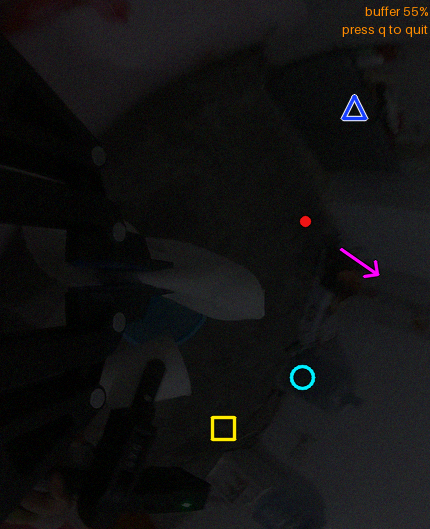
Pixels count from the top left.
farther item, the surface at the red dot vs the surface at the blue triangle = surface at the red dot
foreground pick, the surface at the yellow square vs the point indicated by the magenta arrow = surface at the yellow square
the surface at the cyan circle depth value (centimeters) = 111
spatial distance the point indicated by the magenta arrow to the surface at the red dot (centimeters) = 68
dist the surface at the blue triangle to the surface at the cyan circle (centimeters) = 125
